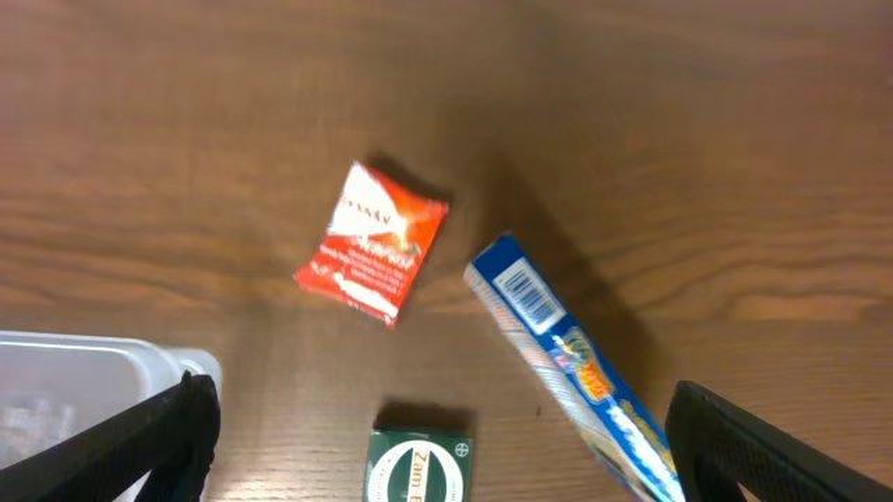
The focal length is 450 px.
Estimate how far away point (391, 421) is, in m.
0.298
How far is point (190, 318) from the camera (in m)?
0.303
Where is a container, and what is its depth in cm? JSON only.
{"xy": [76, 378], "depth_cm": 29.1}
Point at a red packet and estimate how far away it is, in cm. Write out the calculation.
Location: (364, 265)
Endpoints: (344, 300), (398, 184)
Size in the image = sqrt((398 - 344)^2 + (300 - 184)^2) = 128 px
Actual size: about 8.2 cm
Depth = focal length * actual size / size in the image = 450 * 8.2 / 128 = 28.8 cm
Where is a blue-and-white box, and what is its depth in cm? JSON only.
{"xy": [621, 432], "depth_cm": 20.8}
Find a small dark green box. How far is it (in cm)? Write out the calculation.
Location: (420, 459)
Endpoints: (367, 464), (469, 469)
Size in the image = sqrt((469 - 367)^2 + (469 - 464)^2) = 102 px
Actual size: about 6.2 cm
Depth = focal length * actual size / size in the image = 450 * 6.2 / 102 = 27.4 cm
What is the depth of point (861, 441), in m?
0.315
